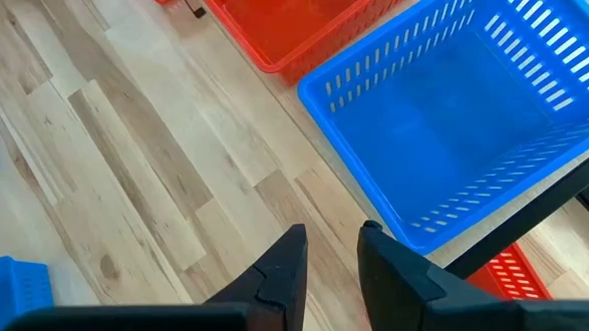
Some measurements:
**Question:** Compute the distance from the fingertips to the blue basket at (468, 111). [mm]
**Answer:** Something like 167 millimetres.

